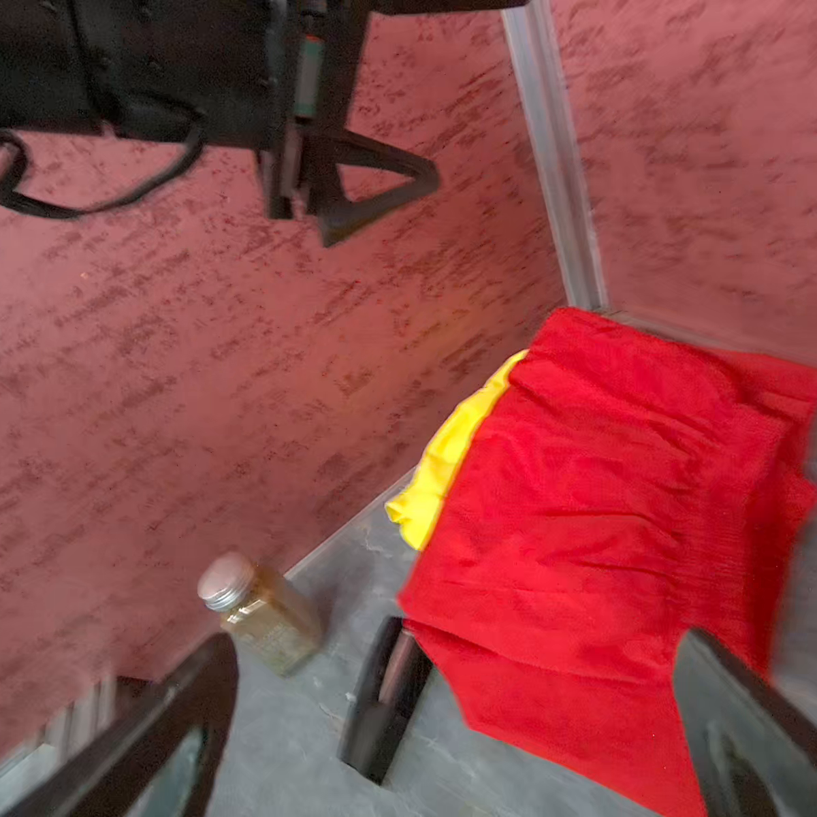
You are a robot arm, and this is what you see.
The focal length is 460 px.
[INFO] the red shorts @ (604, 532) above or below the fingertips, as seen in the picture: above
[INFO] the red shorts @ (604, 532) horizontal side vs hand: right
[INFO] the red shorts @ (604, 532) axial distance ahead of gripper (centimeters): 18.7
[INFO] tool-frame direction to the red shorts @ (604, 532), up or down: down
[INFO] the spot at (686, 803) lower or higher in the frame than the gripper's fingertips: lower
